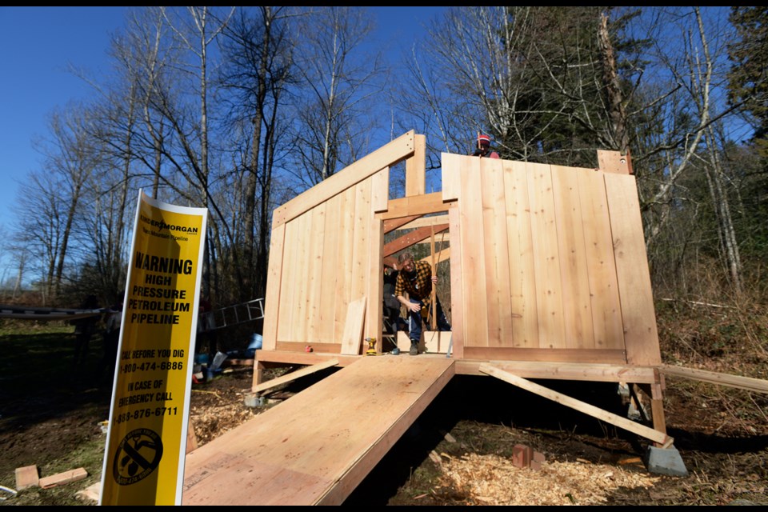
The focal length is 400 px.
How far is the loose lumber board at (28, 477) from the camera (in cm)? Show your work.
Opposite edges: (15, 481), (39, 476)
Physical size ≈ 23.7 cm
Size in pixels = √((39 - 15)² + (481 - 476)²) = 25 px
Depth = focal length · physical size / size in pixels = 400 · 23.7 / 25 = 379.2 cm
